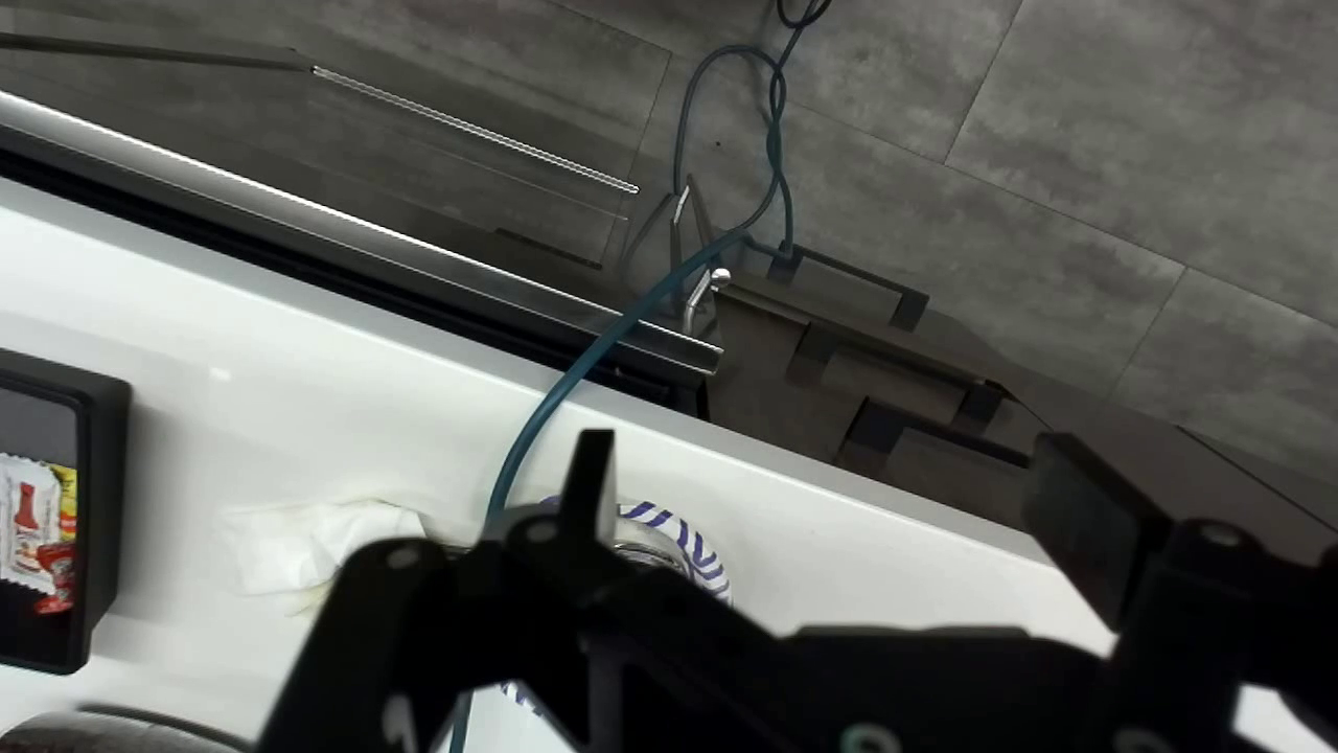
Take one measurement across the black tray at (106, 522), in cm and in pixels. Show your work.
Physical span: about 17.0 cm
Opposite edges: (66, 365), (66, 675)
Span in the image = 675 - 365 = 310 px
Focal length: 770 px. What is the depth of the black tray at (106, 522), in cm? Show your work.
Depth = focal length * physical span / span in the image = 770 * 17.0 / 310 = 42.2 cm
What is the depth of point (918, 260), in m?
1.285
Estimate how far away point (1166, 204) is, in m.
1.245
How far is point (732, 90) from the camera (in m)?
1.188
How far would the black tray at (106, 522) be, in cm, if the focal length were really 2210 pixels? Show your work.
Depth = focal length * physical span / span in the image = 2210 * 17.0 / 310 = 121.2 cm
